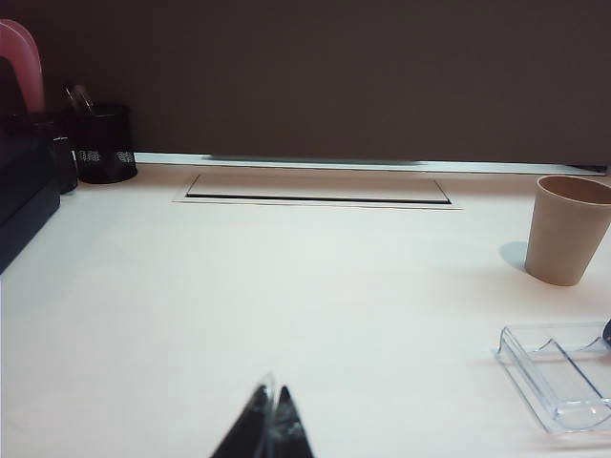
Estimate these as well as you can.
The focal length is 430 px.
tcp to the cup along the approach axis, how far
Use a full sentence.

The cup lies ahead of the gripper tips, along the gripper axis, by 0.281 m.

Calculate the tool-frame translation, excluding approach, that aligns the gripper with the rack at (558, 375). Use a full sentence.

In the end effector's frame, pointing the fingers straight at the rack at (558, 375) calls for a shift of 0.186 m to the right and 0.166 m down.

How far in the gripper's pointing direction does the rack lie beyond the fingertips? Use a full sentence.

The forward offset of the rack from the gripper's fingertips along the approach axis is 0.163 m.

